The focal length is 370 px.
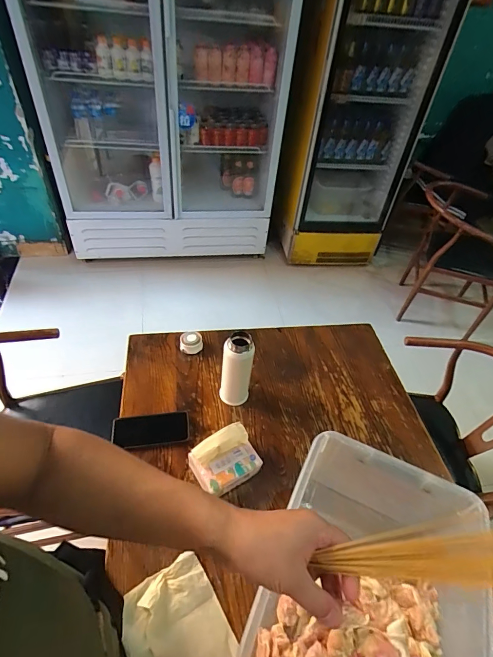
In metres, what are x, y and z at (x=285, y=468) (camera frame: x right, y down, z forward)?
(0.081, 0.295, 0.779)

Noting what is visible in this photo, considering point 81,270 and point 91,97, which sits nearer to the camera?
point 91,97

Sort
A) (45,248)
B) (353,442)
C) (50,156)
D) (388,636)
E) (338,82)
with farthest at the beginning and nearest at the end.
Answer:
1. (45,248)
2. (338,82)
3. (50,156)
4. (353,442)
5. (388,636)

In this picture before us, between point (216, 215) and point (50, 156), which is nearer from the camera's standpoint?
point (50, 156)

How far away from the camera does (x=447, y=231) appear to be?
2332 mm

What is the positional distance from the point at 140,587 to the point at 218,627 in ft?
0.47

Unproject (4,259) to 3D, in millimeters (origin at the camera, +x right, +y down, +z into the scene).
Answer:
(-1421, -408, 2177)

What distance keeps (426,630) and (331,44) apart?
2.31m

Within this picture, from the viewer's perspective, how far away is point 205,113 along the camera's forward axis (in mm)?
2062

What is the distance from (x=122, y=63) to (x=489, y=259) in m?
2.00

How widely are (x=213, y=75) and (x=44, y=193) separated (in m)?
1.23

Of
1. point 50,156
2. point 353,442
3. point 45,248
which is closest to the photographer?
point 353,442

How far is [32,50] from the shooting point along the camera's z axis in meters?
1.32

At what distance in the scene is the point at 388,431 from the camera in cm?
87.5

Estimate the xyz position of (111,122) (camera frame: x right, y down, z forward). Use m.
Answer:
(-0.725, -1.111, 1.995)

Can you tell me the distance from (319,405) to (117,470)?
610 mm

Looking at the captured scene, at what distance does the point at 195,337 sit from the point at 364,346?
480mm

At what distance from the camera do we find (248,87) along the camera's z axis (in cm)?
181.2

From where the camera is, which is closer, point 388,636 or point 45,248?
point 388,636

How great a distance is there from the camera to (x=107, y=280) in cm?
220.7

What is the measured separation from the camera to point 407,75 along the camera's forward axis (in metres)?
2.12

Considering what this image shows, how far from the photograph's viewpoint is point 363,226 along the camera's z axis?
234.0 cm

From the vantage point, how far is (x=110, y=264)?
2212 millimetres
